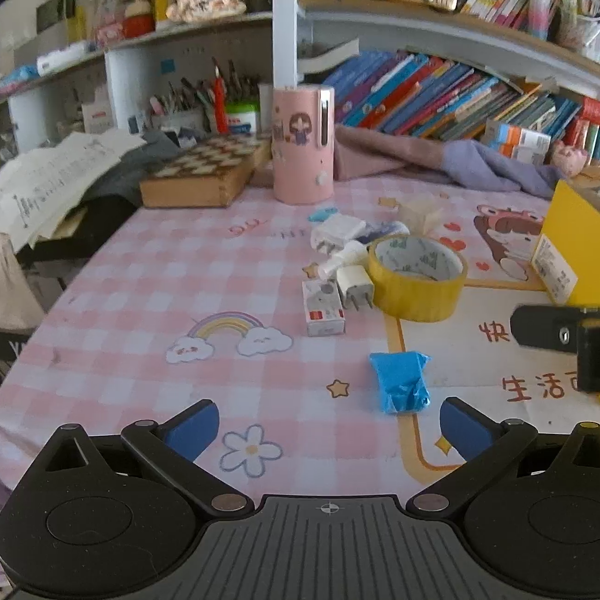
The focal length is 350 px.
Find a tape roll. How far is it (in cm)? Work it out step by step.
Location: (426, 290)
Opposite edges: (368, 271), (463, 286)
Span in the image = √((463 − 368)² + (286 − 271)²) = 96 px
True span ≈ 8.5 cm
Distance from the camera = focal length × true span / span in the image = 350 × 8.5 / 96 = 31.0 cm
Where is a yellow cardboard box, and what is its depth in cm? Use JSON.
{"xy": [595, 244], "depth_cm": 25.0}
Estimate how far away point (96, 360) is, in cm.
25.3
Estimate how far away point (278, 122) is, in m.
0.39
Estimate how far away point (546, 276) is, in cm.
34.0
